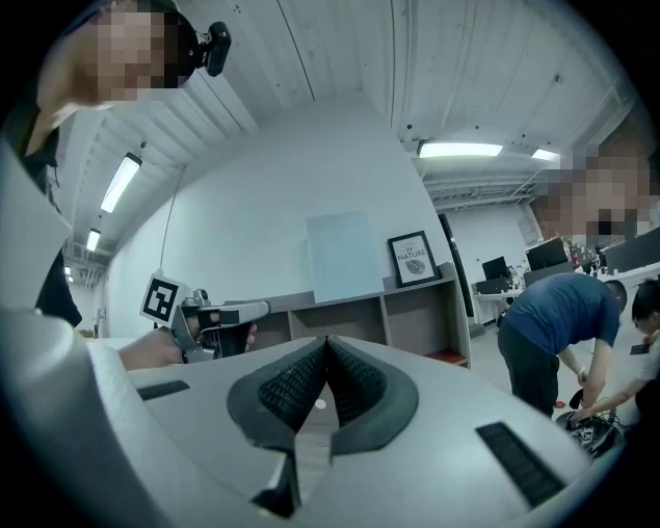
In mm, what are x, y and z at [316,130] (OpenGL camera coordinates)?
(-93, 922, -882)

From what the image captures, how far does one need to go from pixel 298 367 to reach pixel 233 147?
1722mm

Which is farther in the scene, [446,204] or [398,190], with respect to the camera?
[446,204]

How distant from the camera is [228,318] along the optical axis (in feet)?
0.615

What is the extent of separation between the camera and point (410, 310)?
0.561m

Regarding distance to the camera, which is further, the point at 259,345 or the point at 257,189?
the point at 257,189

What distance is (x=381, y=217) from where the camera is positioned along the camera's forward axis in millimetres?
654

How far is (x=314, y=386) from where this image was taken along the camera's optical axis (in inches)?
3.52

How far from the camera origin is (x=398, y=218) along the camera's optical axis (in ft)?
2.090

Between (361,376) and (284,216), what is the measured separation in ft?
2.599

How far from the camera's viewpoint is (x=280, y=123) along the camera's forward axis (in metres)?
1.003

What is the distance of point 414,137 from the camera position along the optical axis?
143.6cm

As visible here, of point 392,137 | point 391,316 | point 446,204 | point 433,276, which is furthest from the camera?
point 446,204

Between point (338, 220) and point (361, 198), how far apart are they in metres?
0.220

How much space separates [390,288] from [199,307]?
1.905 ft

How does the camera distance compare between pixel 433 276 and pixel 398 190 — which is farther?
pixel 398 190

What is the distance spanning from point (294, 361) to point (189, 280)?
3.940ft

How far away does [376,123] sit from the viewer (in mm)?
796

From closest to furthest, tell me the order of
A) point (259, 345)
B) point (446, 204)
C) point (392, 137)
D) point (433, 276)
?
point (433, 276), point (259, 345), point (392, 137), point (446, 204)

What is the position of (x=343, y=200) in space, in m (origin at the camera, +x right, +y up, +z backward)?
(0.065, 0.305, -0.713)

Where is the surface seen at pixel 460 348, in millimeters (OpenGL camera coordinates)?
(463, -302, -419)

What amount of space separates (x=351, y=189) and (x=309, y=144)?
19.21 inches

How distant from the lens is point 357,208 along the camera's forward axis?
0.689 meters
